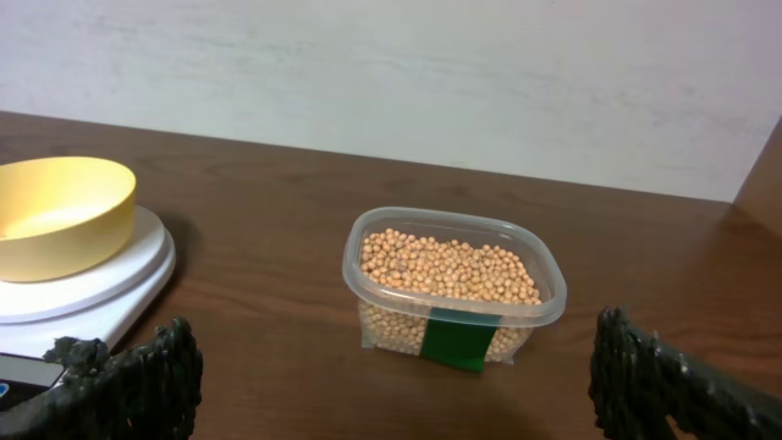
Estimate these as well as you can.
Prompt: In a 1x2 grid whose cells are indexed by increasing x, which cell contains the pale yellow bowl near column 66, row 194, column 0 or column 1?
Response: column 0

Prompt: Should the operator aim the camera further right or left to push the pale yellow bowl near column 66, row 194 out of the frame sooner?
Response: right

